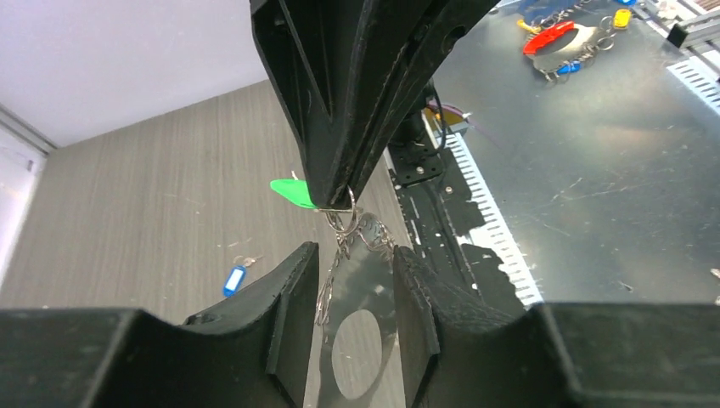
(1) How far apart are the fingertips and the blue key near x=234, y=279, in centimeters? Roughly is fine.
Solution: 44 cm
